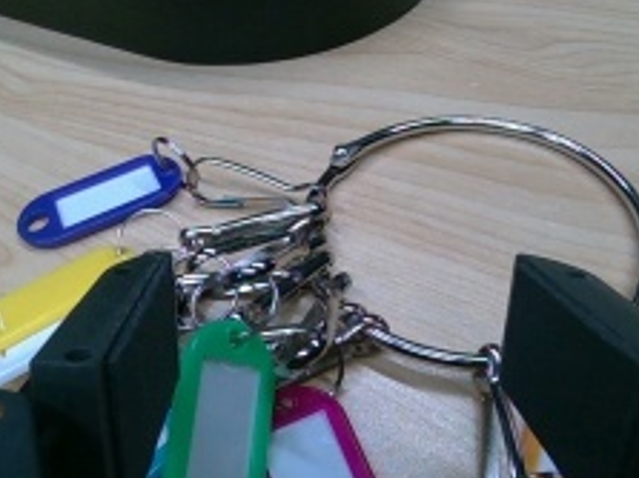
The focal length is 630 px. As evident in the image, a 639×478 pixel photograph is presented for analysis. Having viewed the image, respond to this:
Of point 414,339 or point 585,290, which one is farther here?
point 414,339

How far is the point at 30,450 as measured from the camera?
0.190ft

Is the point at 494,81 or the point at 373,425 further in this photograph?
the point at 494,81

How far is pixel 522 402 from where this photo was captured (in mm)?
94

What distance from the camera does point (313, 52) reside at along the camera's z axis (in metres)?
0.221

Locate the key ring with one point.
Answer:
[488,239]

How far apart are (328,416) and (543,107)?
12.4 cm

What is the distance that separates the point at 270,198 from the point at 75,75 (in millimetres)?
100

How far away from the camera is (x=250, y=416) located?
0.375ft

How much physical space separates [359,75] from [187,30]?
60 millimetres

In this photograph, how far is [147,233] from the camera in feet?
0.542

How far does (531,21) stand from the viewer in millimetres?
229

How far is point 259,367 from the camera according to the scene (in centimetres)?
11.8

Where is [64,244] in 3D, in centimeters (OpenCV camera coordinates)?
(-6.9, 0.2, 16.6)

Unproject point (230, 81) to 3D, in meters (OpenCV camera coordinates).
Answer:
(-0.030, -0.053, 0.213)

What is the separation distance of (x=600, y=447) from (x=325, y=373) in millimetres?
68

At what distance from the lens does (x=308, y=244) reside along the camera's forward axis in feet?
0.495
